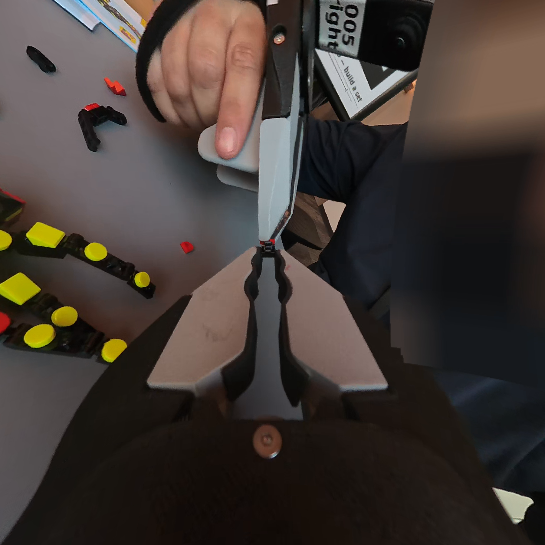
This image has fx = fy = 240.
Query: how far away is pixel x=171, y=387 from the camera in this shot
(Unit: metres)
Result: 0.064 metres, roughly.
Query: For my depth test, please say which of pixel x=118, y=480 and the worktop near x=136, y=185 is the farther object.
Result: Looks like the worktop near x=136, y=185.
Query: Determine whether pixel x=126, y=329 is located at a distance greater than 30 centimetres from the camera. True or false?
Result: false
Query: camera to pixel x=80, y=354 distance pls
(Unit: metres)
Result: Estimated at 0.086 metres.
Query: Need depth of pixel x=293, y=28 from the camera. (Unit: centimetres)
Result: Estimated at 11.9 centimetres.
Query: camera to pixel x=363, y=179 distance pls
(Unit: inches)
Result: I'd estimate 13.5 inches.
